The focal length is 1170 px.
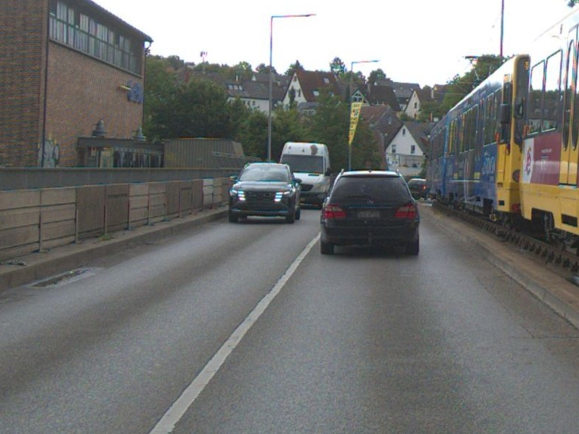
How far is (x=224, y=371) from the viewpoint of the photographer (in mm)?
9147

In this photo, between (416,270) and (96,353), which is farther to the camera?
(416,270)

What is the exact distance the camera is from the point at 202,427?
7251mm

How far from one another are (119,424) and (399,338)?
4233 mm

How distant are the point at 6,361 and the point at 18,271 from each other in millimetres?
5574

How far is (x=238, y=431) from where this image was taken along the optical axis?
7.16 m

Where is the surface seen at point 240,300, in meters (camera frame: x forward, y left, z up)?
(14.14, 0.57, -0.94)

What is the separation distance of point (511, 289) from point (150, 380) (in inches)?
293

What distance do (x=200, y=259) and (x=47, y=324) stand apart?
8.34m

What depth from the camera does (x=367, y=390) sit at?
840 cm

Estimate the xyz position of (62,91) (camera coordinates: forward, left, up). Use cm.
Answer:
(5468, 1029, 547)

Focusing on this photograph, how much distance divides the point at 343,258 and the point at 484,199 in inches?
332

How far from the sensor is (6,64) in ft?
169

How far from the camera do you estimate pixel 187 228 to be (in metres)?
28.3

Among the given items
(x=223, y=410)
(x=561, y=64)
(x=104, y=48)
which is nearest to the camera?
(x=223, y=410)

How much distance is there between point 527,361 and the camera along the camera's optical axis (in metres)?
9.55

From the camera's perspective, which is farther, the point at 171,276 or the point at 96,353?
the point at 171,276

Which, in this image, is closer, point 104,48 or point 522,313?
point 522,313

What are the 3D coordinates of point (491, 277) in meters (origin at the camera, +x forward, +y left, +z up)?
(16.89, -2.92, -0.84)

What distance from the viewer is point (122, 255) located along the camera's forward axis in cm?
2089

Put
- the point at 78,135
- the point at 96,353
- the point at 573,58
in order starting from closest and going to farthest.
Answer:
the point at 96,353 → the point at 573,58 → the point at 78,135

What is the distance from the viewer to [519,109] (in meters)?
21.1

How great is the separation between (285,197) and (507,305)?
67.5 ft
